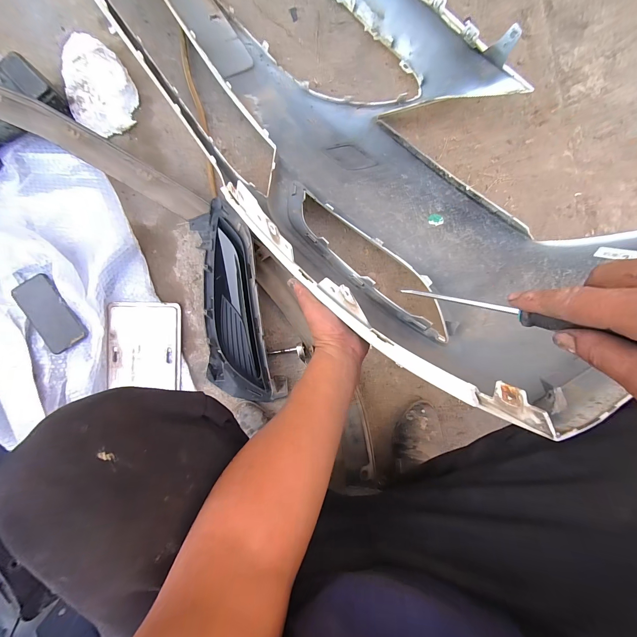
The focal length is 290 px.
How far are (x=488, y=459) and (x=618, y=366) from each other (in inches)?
8.28

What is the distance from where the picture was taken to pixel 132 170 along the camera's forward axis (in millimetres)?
576

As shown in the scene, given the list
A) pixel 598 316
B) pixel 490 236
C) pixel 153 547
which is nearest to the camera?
pixel 598 316

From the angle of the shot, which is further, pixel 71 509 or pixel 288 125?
pixel 288 125

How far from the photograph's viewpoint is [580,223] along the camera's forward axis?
0.659 meters

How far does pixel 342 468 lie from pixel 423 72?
0.849 metres

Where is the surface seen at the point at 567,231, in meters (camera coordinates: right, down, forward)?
(0.565, -0.198, 0.654)

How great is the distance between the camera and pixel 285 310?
637mm

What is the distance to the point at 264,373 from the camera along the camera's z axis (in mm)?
608

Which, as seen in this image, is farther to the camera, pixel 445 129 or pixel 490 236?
pixel 445 129

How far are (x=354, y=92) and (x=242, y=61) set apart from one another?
253 millimetres

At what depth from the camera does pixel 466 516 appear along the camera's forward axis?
286 mm

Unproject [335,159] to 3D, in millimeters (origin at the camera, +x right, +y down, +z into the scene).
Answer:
(37, -343, 620)

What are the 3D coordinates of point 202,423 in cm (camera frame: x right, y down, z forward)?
(-10.9, 9.8, 27.1)

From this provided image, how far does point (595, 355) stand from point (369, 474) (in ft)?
1.493

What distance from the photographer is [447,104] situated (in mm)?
652

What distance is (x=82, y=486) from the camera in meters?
0.200

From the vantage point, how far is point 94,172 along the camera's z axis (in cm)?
61.0

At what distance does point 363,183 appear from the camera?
0.607 metres

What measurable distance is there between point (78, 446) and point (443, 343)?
0.394 metres

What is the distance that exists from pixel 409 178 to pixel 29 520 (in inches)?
27.80

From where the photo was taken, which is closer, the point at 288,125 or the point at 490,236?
the point at 490,236

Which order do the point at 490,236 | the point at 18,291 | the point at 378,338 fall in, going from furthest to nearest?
the point at 18,291, the point at 490,236, the point at 378,338
